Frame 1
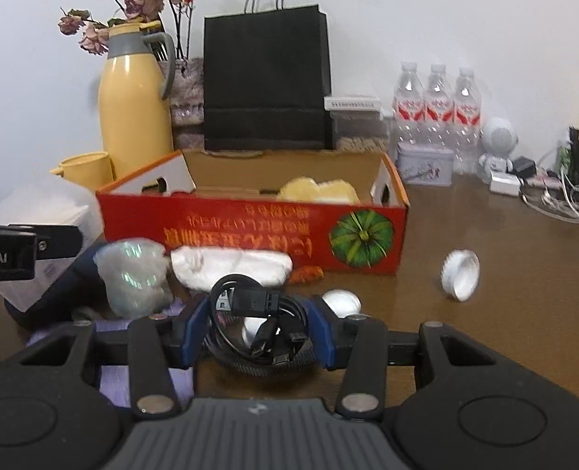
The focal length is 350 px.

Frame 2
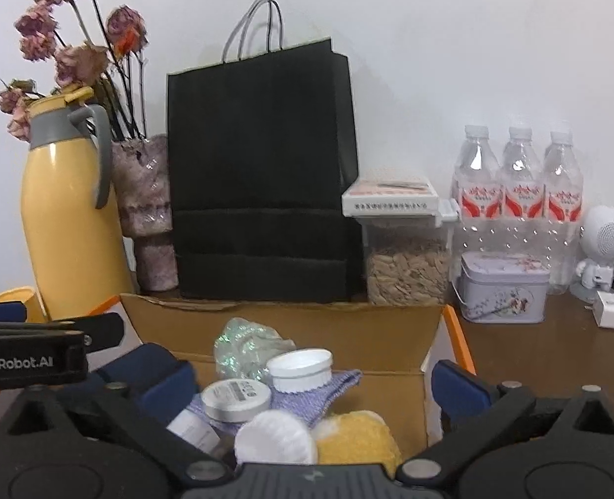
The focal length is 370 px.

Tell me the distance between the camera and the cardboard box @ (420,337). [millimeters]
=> 295 mm
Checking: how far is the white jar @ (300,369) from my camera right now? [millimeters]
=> 209 mm
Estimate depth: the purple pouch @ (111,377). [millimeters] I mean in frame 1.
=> 193 mm
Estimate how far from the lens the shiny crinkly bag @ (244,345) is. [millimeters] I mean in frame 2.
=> 283 mm
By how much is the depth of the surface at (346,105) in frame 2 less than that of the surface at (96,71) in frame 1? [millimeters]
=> 393 mm
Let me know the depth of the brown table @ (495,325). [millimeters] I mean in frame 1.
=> 248 mm
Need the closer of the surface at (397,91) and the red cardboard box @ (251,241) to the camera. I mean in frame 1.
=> The red cardboard box @ (251,241)
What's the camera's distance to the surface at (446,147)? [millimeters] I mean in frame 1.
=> 646 mm
